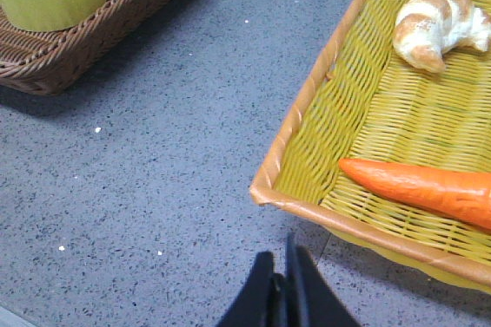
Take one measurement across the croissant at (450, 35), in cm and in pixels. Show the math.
Physical size ~ 9.3 cm
Edge pixels: (395, 25), (490, 42)
Size in pixels = sqrt((490 - 395)**2 + (42 - 25)**2) = 97 px
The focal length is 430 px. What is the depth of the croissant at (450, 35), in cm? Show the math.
Depth = focal length * physical size / size in pixels = 430 * 9.3 / 97 = 41.2 cm
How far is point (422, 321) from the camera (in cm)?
28.5
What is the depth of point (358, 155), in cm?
35.8
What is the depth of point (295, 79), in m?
0.44
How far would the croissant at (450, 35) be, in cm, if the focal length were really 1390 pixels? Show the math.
Depth = focal length * physical size / size in pixels = 1390 * 9.3 / 97 = 133.3 cm
